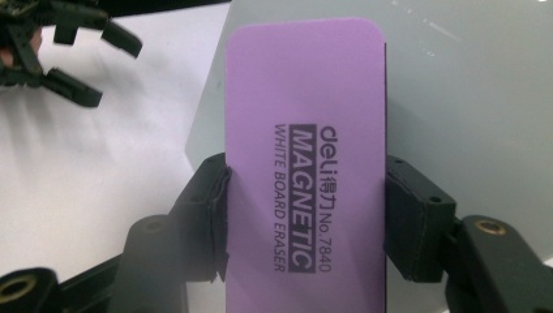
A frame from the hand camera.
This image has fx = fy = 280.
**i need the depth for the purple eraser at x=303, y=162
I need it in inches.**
3.4 in

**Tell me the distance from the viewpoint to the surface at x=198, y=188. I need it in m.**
0.078 m

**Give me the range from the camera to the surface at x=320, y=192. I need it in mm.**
86 mm

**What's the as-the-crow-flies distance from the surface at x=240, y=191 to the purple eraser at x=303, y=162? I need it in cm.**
2.2 cm

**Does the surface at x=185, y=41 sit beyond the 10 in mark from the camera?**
Yes

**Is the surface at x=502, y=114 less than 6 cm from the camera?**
No

